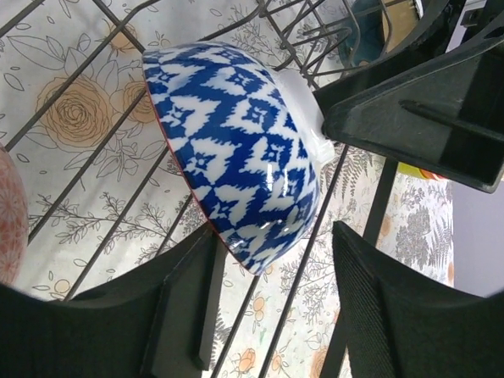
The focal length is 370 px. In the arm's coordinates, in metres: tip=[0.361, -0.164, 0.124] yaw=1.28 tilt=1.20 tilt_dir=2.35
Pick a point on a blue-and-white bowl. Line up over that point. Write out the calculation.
Blue-and-white bowl: pixel (223, 104)
Spot straight below the gripper: (275, 224)
Offset right in the picture ≈ -0.038 m
Offset up in the picture ≈ 0.040 m
Picture right, in the arm's axes = (cos(yaw), sin(yaw)) = (cos(1.28), sin(1.28)) = (0.287, 0.958)
Picture up, in the arm's axes = (-sin(yaw), cos(yaw)) = (-0.958, 0.287)
Move = offset right × picture right + offset up × picture up = -0.038 × (0.287, 0.958) + 0.040 × (-0.958, 0.287) = (-0.049, -0.025) m
New position = tip + move = (0.361, -0.164) + (-0.049, -0.025) = (0.312, -0.189) m
Distance to move = √((-0.049)² + (-0.025)²) = 0.055 m
Lined up to begin with (within 0.02 m)? 0.055 ≥ 0.02, so no
